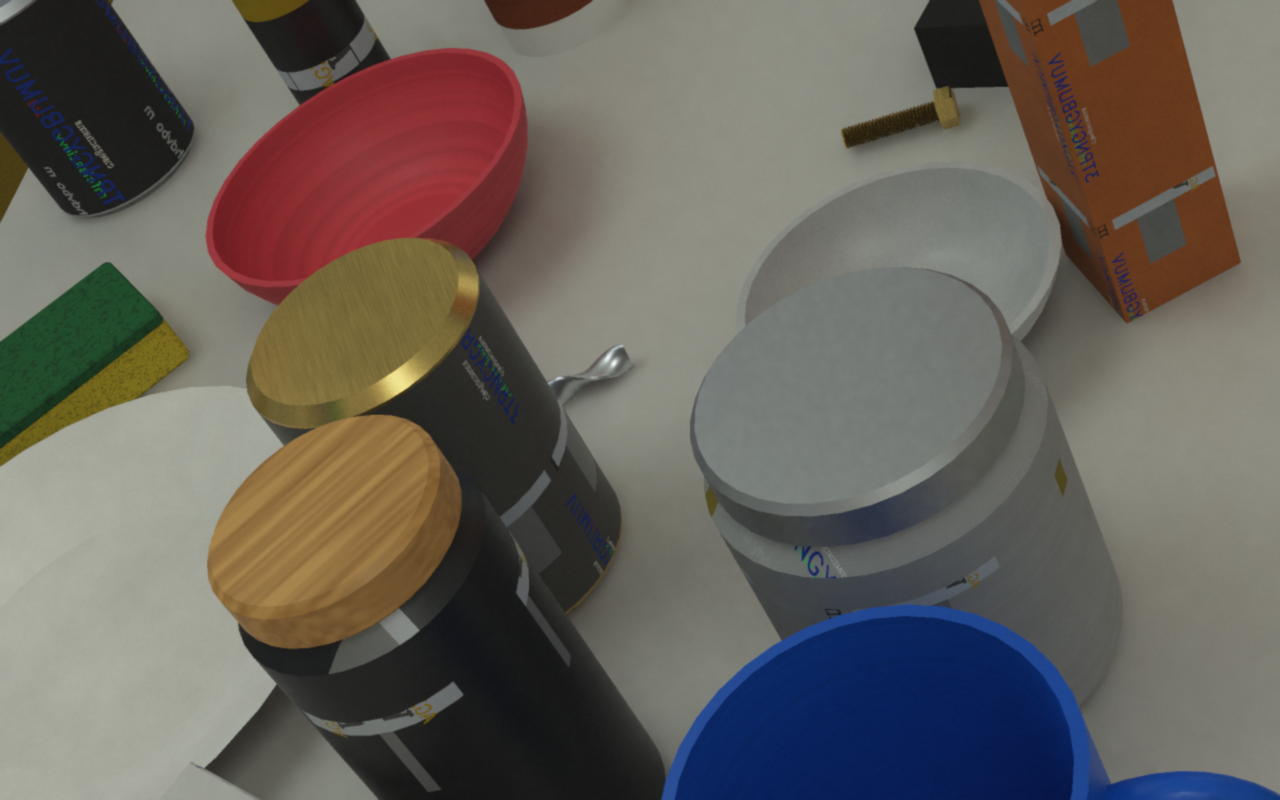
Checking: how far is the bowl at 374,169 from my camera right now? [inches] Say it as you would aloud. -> Thirty-one inches
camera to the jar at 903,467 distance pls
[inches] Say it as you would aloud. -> Seventeen inches
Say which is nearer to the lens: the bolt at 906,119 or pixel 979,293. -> Pixel 979,293
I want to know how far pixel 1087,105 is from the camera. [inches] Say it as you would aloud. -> Twenty inches
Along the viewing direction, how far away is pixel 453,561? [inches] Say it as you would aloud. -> Seventeen inches
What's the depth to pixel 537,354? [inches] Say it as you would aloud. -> Twenty-seven inches
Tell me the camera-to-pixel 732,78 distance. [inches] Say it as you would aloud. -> Twenty-nine inches
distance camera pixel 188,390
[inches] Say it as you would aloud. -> Twenty-eight inches
